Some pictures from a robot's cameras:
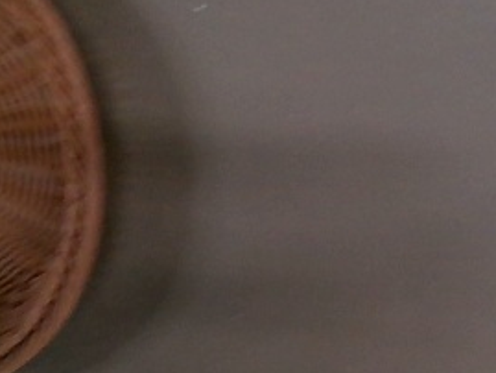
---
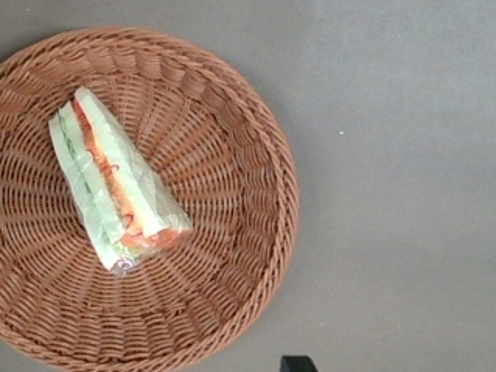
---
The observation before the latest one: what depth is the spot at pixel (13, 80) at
42.7 cm.
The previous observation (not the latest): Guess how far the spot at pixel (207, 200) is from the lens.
42.6 cm.
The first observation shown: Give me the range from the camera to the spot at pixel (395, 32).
37.9 cm.
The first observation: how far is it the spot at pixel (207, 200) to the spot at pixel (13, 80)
12.8 cm.
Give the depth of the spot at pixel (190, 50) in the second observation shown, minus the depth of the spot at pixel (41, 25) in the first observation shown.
7.4 cm.
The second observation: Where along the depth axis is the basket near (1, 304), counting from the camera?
49.0 cm.
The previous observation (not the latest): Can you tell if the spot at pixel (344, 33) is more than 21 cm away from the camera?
Yes.
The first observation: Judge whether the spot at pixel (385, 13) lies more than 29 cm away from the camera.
Yes.
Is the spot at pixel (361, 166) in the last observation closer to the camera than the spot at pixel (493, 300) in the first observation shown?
No.
